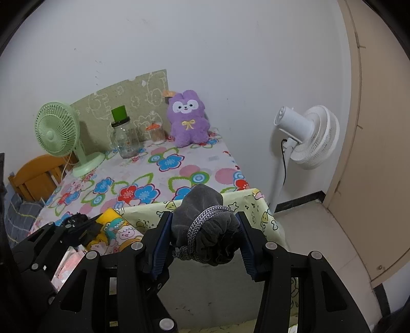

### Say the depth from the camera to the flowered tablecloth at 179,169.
418 mm.

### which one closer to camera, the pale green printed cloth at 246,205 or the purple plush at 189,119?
The pale green printed cloth.

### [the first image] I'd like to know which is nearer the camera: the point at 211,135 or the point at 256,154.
The point at 211,135.

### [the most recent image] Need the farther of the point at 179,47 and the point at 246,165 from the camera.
The point at 246,165.

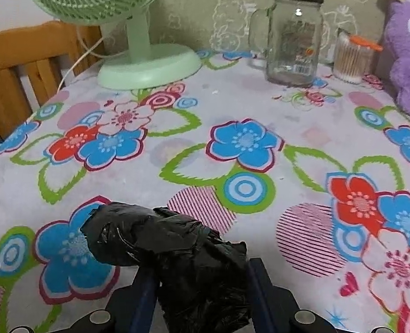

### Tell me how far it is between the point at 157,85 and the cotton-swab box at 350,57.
304 mm.

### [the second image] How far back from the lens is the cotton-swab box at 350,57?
369 mm.

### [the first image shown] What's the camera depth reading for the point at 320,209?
1030 mm.

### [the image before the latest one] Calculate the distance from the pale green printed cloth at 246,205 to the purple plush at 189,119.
398 mm.

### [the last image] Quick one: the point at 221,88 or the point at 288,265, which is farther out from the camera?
The point at 221,88.

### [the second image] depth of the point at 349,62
375 mm.

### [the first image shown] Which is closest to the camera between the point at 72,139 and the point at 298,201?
The point at 72,139.

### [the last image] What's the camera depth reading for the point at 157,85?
376 mm.

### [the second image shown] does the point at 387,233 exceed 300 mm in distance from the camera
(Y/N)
N.

